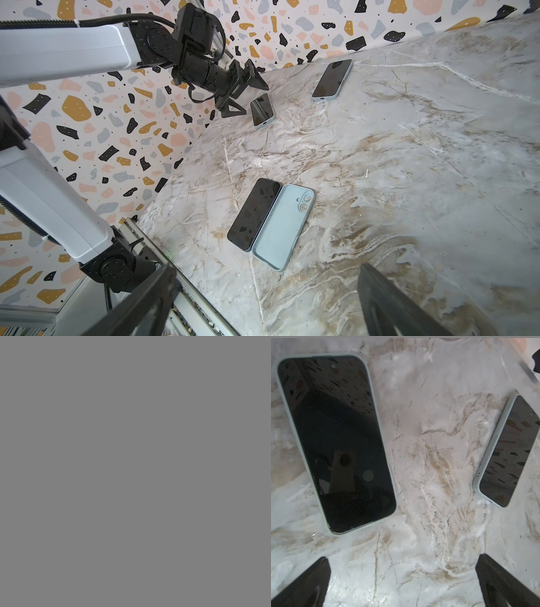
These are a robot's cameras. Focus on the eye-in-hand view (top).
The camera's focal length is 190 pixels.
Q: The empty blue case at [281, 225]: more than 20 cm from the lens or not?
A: yes
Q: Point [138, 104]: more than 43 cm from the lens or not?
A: yes
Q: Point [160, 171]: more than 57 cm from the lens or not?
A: yes
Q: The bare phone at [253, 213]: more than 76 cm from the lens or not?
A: no
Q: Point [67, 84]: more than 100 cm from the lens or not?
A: no
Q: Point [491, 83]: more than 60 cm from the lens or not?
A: no
